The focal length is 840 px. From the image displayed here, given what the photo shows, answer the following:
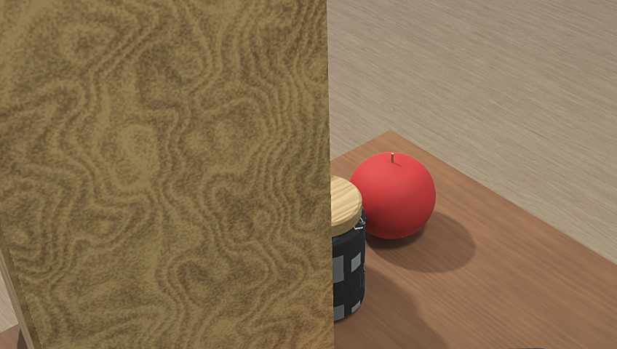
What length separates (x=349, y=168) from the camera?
893 mm

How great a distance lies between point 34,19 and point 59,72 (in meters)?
0.03

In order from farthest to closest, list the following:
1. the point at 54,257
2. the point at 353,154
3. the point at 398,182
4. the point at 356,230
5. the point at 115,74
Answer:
the point at 353,154, the point at 398,182, the point at 356,230, the point at 54,257, the point at 115,74

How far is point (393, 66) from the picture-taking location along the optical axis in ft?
8.46

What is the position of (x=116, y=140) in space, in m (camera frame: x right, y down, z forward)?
(-0.089, -0.016, 0.386)

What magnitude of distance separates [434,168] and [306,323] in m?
0.40

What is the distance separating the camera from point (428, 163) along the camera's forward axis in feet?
2.94

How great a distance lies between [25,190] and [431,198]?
461 millimetres

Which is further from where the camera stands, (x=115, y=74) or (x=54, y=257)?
(x=54, y=257)

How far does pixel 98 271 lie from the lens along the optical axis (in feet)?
1.38

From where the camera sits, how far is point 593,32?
8.899 feet

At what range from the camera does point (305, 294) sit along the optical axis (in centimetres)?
51.1

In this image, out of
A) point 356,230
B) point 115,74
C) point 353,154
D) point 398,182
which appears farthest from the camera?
point 353,154

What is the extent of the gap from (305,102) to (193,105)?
6.2 centimetres

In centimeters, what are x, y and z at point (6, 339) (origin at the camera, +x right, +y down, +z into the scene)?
(-25.8, 14.1, 71.6)

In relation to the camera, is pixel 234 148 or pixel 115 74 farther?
pixel 234 148

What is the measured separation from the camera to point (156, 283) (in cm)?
44.5

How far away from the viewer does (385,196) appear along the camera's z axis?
29.61 inches

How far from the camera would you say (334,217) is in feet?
2.16

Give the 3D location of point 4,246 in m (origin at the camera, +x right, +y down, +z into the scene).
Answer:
(-0.143, 0.034, 0.392)

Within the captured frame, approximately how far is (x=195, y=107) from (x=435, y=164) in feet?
1.74

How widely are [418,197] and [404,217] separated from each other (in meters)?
0.02
